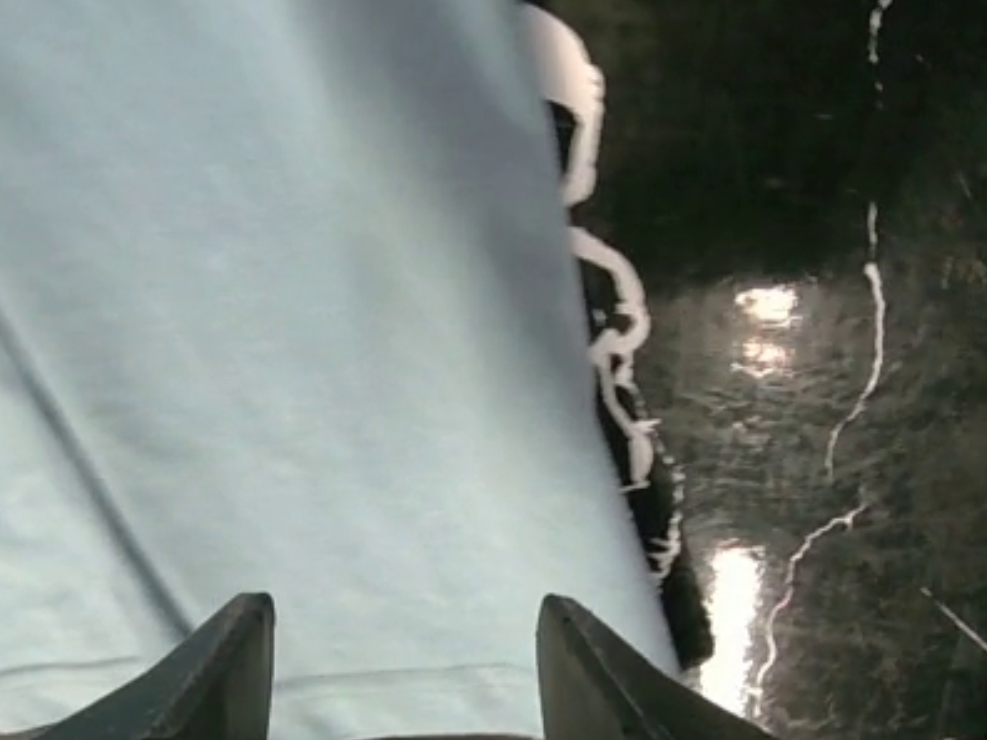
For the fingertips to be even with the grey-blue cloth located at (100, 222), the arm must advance 93 millimeters.
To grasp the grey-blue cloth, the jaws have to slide left.
